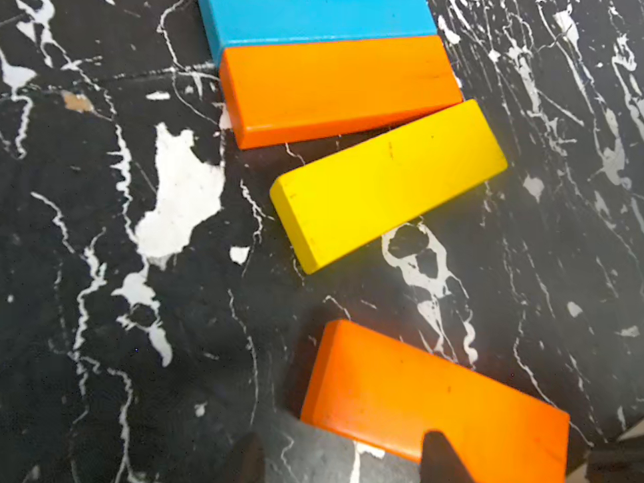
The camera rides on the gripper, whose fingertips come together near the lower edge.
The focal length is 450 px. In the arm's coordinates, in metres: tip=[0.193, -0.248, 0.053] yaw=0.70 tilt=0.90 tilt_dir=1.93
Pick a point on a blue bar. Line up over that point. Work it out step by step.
Blue bar: at (259, 6)
Going straight down, the gripper lands at: (296, 437)
Offset right in the picture ≈ -0.021 m
Offset up in the picture ≈ 0.127 m
Picture right, in the arm's axes = (cos(yaw), sin(yaw)) = (cos(0.70), sin(0.70)) = (0.765, 0.644)
Picture up, in the arm's axes = (-sin(yaw), cos(yaw)) = (-0.644, 0.765)
Move = offset right × picture right + offset up × picture up = -0.021 × (0.765, 0.644) + 0.127 × (-0.644, 0.765) = (-0.098, 0.084) m
Goal = tip + move = (0.193, -0.248) + (-0.098, 0.084) = (0.095, -0.164) m
Length of the move = √((-0.098)² + 0.084²) = 0.129 m
Lined up to begin with (within 0.02 m)? 0.129 ≥ 0.02, so no
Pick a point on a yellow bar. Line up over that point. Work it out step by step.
Yellow bar: at (352, 195)
Going straight down, the gripper lands at: (296, 437)
Offset right in the picture ≈ 0.013 m
Offset up in the picture ≈ 0.067 m
Picture right, in the arm's axes = (cos(yaw), sin(yaw)) = (cos(0.70), sin(0.70)) = (0.765, 0.644)
Picture up, in the arm's axes = (-sin(yaw), cos(yaw)) = (-0.644, 0.765)
Move = offset right × picture right + offset up × picture up = 0.013 × (0.765, 0.644) + 0.067 × (-0.644, 0.765) = (-0.033, 0.060) m
Goal = tip + move = (0.193, -0.248) + (-0.033, 0.060) = (0.160, -0.188) m
Length of the move = √((-0.033)² + 0.060²) = 0.068 m
Lined up to begin with (within 0.02 m)? 0.068 ≥ 0.02, so no
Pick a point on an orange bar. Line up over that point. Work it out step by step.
Orange bar: at (383, 392)
Going straight down, the gripper lands at: (296, 437)
Offset right in the picture ≈ 0.023 m
Offset up in the picture ≈ 0.011 m
Picture right, in the arm's axes = (cos(yaw), sin(yaw)) = (cos(0.70), sin(0.70)) = (0.765, 0.644)
Picture up, in the arm's axes = (-sin(yaw), cos(yaw)) = (-0.644, 0.765)
Move = offset right × picture right + offset up × picture up = 0.023 × (0.765, 0.644) + 0.011 × (-0.644, 0.765) = (0.011, 0.023) m
Goal = tip + move = (0.193, -0.248) + (0.011, 0.023) = (0.204, -0.225) m
Length of the move = √(0.011² + 0.023²) = 0.025 m
Lined up to begin with (within 0.02 m)? 0.025 ≥ 0.02, so no
